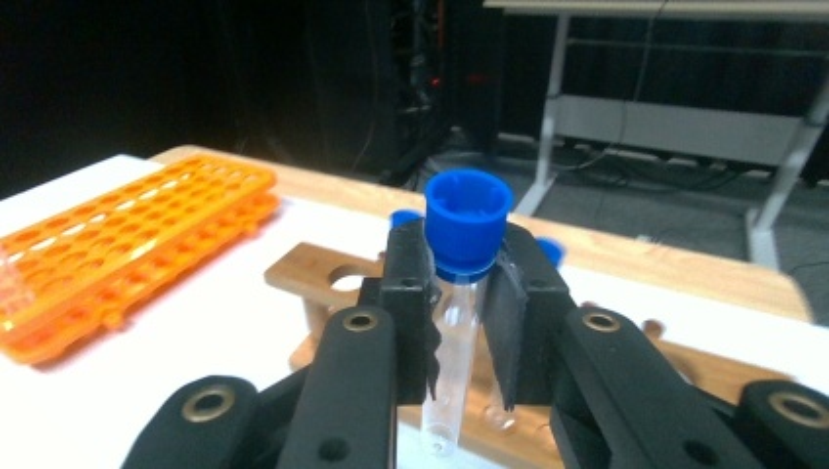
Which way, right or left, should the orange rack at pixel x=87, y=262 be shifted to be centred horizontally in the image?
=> right
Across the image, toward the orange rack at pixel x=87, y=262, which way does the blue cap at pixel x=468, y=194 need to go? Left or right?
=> left
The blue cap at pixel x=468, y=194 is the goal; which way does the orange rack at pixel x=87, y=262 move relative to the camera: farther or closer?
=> closer
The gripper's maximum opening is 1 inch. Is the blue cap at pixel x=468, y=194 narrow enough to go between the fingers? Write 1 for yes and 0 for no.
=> 1
